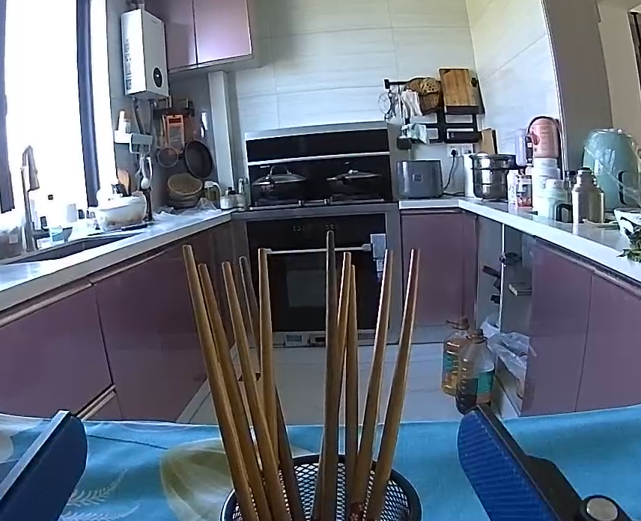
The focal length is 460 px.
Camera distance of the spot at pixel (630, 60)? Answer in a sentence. The distance from the camera to the spot at pixel (630, 60) is 2.45 m.
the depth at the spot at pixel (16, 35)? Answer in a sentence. In camera coordinates, the spot at pixel (16, 35) has a depth of 1.58 m.
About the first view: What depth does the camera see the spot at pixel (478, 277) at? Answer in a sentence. The distance from the camera to the spot at pixel (478, 277) is 2.17 m.
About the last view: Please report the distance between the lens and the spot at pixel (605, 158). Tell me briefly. The depth of the spot at pixel (605, 158) is 1.41 m.
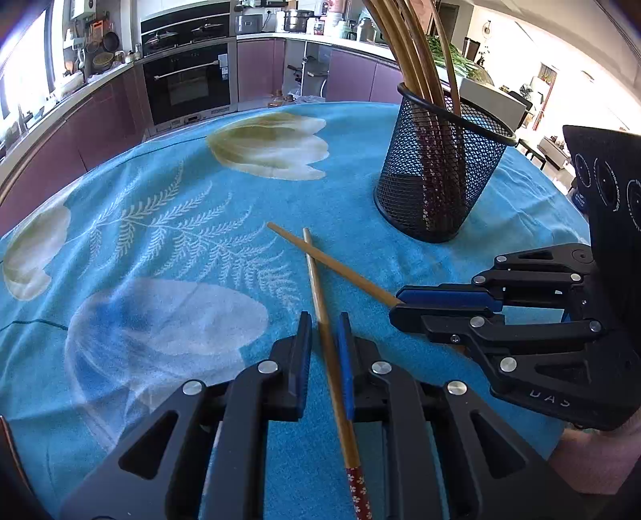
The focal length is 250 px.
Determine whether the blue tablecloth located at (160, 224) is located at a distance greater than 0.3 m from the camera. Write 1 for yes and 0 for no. 0
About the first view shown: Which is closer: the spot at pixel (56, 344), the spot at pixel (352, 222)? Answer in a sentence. The nearer to the camera, of the spot at pixel (56, 344) and the spot at pixel (352, 222), is the spot at pixel (56, 344).
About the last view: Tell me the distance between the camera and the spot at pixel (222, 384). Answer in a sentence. By my estimate, the spot at pixel (222, 384) is 0.07 m from the camera.
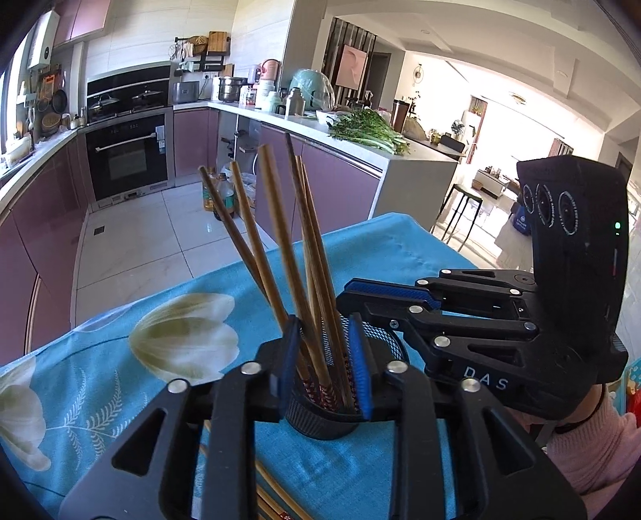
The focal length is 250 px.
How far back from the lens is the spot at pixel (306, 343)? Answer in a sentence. From the viewpoint of this photo, the spot at pixel (306, 343) is 0.14 m away.
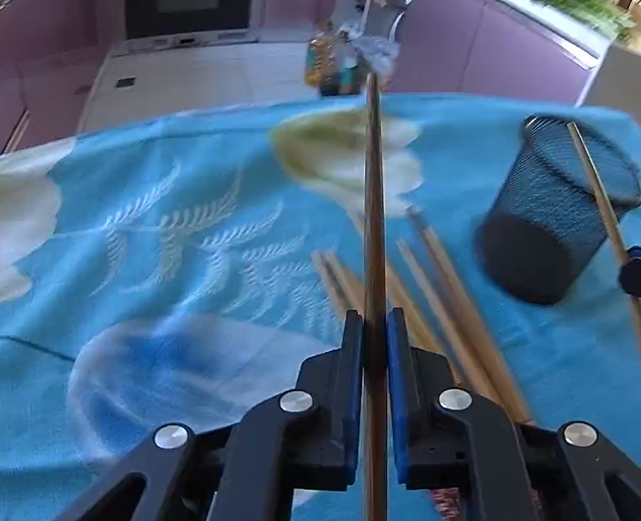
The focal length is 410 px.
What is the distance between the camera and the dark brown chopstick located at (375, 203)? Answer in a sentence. The z-distance from the camera to the dark brown chopstick located at (375, 203) is 0.15 m.
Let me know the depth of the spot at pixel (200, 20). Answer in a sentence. From the viewpoint of this photo, the spot at pixel (200, 20) is 1.98 m away.
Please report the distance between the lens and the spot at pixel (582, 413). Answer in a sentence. The spot at pixel (582, 413) lies at roughly 0.19 m from the camera.
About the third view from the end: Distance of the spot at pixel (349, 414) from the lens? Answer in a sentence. The distance from the camera to the spot at pixel (349, 414) is 0.07 m.
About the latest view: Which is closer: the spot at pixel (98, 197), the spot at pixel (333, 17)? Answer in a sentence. Between the spot at pixel (98, 197) and the spot at pixel (333, 17), the one that comes first in depth is the spot at pixel (98, 197).
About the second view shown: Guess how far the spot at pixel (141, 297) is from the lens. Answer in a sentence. Looking through the camera, the spot at pixel (141, 297) is about 0.12 m away.
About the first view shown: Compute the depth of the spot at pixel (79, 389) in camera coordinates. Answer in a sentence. The camera depth at the spot at pixel (79, 389) is 1.02 m.
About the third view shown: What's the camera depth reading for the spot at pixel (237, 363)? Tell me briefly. The depth of the spot at pixel (237, 363) is 0.22 m.
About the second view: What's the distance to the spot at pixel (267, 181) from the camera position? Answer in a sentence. Looking through the camera, the spot at pixel (267, 181) is about 0.20 m away.
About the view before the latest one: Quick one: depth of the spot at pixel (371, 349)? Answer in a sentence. The spot at pixel (371, 349) appears at a camera distance of 0.09 m.
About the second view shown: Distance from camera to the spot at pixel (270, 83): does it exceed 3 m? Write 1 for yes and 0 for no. 0
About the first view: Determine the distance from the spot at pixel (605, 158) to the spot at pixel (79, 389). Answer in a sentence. distance from the spot at pixel (605, 158) to the spot at pixel (79, 389) is roughly 1.83 m
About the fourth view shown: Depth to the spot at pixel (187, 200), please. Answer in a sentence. The spot at pixel (187, 200) is at a depth of 0.26 m.
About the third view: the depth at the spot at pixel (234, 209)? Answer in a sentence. Looking through the camera, the spot at pixel (234, 209) is about 1.74 m away.
